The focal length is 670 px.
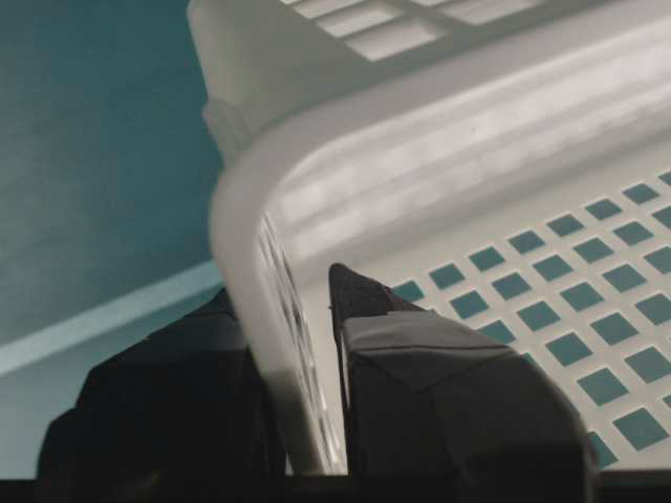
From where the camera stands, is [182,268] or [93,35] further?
[182,268]

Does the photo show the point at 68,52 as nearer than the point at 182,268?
Yes

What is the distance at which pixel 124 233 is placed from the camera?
276 millimetres

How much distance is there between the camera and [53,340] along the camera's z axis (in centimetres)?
28.5

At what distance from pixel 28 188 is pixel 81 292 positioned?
0.049m

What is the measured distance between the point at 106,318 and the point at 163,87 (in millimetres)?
103

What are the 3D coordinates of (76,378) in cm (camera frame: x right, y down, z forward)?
(-11.0, 5.8, 29.6)

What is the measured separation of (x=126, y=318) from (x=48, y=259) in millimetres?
42

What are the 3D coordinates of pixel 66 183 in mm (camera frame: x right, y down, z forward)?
(-101, -25, 262)

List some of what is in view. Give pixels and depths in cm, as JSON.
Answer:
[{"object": "tape", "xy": [106, 315], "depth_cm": 28.8}]

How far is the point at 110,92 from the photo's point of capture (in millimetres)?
253

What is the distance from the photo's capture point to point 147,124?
0.261 metres

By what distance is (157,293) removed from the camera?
0.291m

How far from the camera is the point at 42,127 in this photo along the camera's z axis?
0.825 ft

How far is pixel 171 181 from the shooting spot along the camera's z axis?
273mm

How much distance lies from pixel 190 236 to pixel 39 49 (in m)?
0.093

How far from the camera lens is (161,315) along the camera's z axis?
0.969ft

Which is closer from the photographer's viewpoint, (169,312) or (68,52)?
(68,52)
